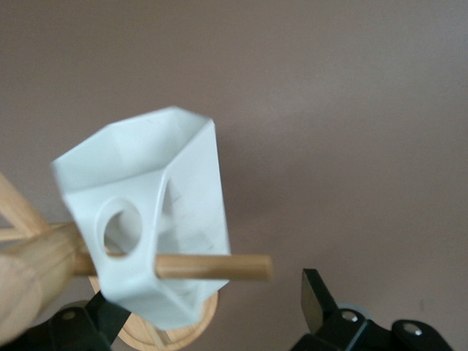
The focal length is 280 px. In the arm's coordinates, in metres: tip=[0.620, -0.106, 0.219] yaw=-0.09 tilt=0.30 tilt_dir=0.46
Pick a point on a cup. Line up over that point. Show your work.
Cup: at (194, 219)
Where the gripper would land: (218, 285)
Offset right in the picture ~ -0.017 m
Offset up in the picture ~ 0.042 m
Picture right, in the arm's axes = (cos(yaw), sin(yaw)) = (cos(-0.09), sin(-0.09)) = (0.996, -0.090)
Picture up, in the arm's axes = (-sin(yaw), cos(yaw)) = (0.090, 0.996)
Move = offset right * picture right + offset up * picture up = -0.017 * (0.996, -0.090) + 0.042 * (0.090, 0.996) = (-0.013, 0.043) m
Goal = tip + move = (0.620, -0.106) + (-0.013, 0.043) = (0.607, -0.063) m
Distance to move = sqrt((-0.013)**2 + 0.043**2) = 0.045 m
Lined up already (within 0.02 m)? 0.045 >= 0.02, so no
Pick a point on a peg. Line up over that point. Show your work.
Peg: at (219, 267)
Where the gripper would land: (218, 285)
Offset right in the picture ~ -0.011 m
Offset up in the picture ~ 0.026 m
Picture right, in the arm's axes = (cos(yaw), sin(yaw)) = (cos(-0.09), sin(-0.09)) = (0.996, -0.090)
Picture up, in the arm's axes = (-sin(yaw), cos(yaw)) = (0.090, 0.996)
Move = offset right * picture right + offset up * picture up = -0.011 * (0.996, -0.090) + 0.026 * (0.090, 0.996) = (-0.009, 0.027) m
Goal = tip + move = (0.620, -0.106) + (-0.009, 0.027) = (0.611, -0.079) m
Distance to move = sqrt((-0.009)**2 + 0.027**2) = 0.028 m
Lined up already (within 0.02 m)? 0.028 >= 0.02, so no
